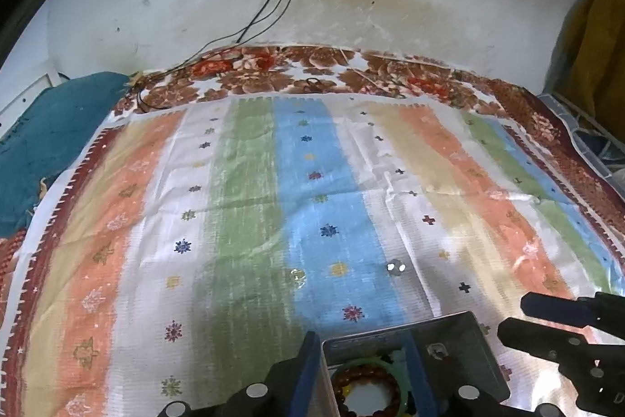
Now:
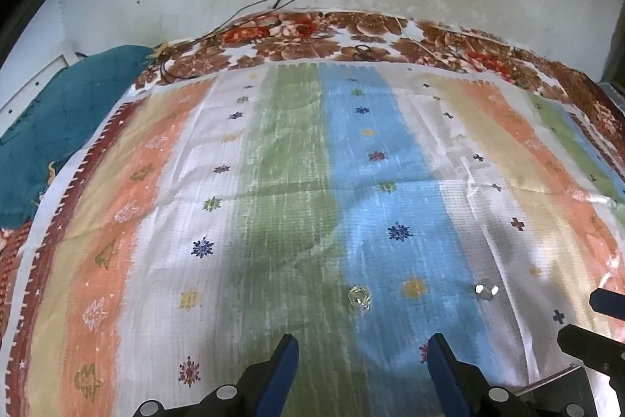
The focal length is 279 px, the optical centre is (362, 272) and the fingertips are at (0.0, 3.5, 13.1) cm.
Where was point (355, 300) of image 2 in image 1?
[295, 278]
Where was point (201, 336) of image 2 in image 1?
[183, 305]
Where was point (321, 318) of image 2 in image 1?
[269, 292]
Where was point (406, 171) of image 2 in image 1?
[337, 185]
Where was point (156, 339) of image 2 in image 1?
[146, 312]
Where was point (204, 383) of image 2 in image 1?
[184, 338]
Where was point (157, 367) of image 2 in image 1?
[146, 333]
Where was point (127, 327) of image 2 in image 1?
[122, 307]
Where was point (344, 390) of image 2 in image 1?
[286, 339]
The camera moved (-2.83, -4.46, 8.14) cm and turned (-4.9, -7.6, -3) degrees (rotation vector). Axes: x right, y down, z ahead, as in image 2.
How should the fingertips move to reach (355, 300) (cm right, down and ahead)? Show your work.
Match in image 1: (295, 278)
Lens distortion: small
With the camera's turn undone = (295, 278) rotated by (4.9, 7.6, 3) degrees = (333, 252)
Shift in y = 252 - 300 = -48 px
Pixels from centre = 252 - 272 = -20 px
Depth = (focal length × move down - pixels from centre × move ahead) / shift = (279 × (-4.46) - (-20) × 8.14) / (-48) = (-1244.34 - (-162.8)) / (-48) = -1081.54 / (-48) = 22.5 cm
Right of the camera = (x - centre x) × depth / focal length = (355 - 362) × 22.5 / 279 = -0.6 cm
Down from the camera = (y - centre y) × depth / focal length = (300 - 272) × 22.5 / 279 = 2.3 cm
From the fingertips = (right, down, depth) - fingertips = (-0.6, 2.3, 22.5) - (0.0, 3.5, 13.1) = (-0.6, -1.2, 9.4) cm
Between the fingers? no
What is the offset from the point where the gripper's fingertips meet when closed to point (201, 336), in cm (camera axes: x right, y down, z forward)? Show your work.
Match in image 1: (183, 305)
Lens distortion: large, but it mostly cancels out here
With the camera's turn undone = (183, 305) rotated by (4.9, 7.6, 3) degrees = (231, 272)
Shift in y = 272 - 336 = -64 px
Pixels from centre = 272 - 272 = 0 px
Depth = (focal length × move down - pixels from centre × move ahead) / shift = (279 × (-4.46) - 0 × 8.14) / (-64) = (-1244.34 - 0) / (-64) = -1244.34 / (-64) = 19.4 cm
Right of the camera ≈ -13.0 cm
Down from the camera ≈ 5.1 cm
From the fingertips = (right, down, depth) - fingertips = (-13.0, 5.1, 19.4) - (0.0, 3.5, 13.1) = (-13.0, 1.6, 6.3) cm
Between the fingers? no
